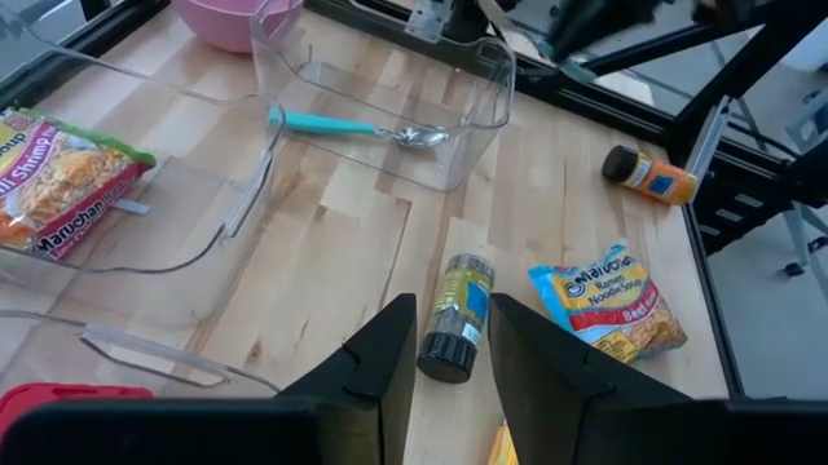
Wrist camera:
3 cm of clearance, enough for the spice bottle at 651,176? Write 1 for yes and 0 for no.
0

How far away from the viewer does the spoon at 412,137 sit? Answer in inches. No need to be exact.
19 in

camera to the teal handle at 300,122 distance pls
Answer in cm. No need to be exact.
45 cm

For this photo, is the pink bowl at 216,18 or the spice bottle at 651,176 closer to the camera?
The pink bowl

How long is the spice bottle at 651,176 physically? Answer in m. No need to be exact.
0.12 m

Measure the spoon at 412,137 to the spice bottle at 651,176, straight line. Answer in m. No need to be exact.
0.32 m

